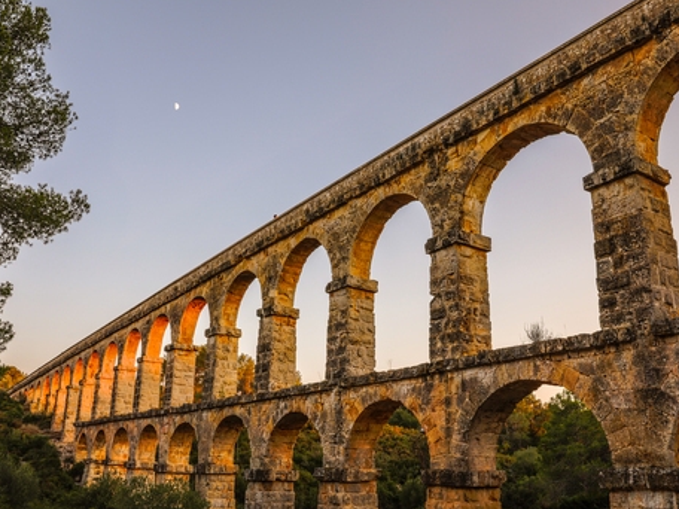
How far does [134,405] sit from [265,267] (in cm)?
937

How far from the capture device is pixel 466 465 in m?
9.20

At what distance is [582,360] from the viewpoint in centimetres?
800

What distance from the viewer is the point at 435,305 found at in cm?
1054

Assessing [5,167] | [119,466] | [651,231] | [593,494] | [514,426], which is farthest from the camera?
[514,426]

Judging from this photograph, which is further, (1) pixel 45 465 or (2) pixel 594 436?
(1) pixel 45 465

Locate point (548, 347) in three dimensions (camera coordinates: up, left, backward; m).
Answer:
(-1.15, -2.57, -8.36)

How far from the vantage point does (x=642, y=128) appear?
27.5 ft

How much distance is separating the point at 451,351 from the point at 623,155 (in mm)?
3612

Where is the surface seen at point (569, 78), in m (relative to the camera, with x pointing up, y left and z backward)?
(2.38, -3.11, -9.21)

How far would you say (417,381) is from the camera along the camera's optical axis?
10229 millimetres

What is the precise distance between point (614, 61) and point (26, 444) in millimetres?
26251

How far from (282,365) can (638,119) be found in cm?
896

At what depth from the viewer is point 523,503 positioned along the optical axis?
612 inches

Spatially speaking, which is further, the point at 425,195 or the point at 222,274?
the point at 222,274

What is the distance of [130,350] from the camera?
25433mm

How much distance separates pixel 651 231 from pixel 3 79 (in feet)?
28.7

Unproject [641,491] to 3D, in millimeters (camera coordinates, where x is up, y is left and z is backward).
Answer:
(-2483, -3152, -7089)

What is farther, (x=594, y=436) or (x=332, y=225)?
(x=594, y=436)

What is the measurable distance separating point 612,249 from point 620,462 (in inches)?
97.2

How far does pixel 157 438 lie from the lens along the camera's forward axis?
20002 mm

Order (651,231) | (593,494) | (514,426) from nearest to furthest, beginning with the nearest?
(651,231) → (593,494) → (514,426)

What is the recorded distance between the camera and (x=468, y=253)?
1056 centimetres
